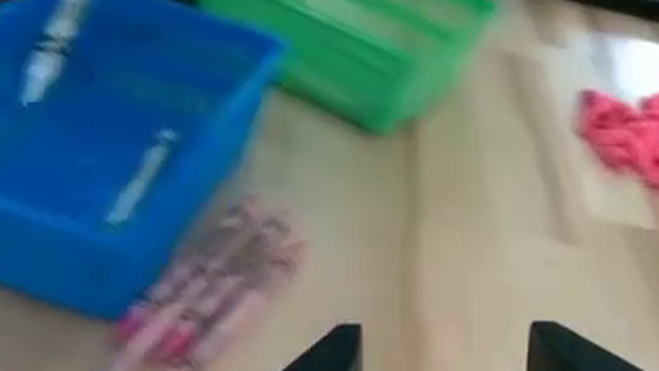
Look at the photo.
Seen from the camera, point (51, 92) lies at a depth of 0.34 metres.
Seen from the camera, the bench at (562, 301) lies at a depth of 0.29 metres.
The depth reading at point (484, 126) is 0.40 metres.
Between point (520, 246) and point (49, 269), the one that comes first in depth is point (49, 269).
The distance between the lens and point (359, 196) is 0.33 metres.
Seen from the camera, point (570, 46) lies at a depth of 0.51 metres.
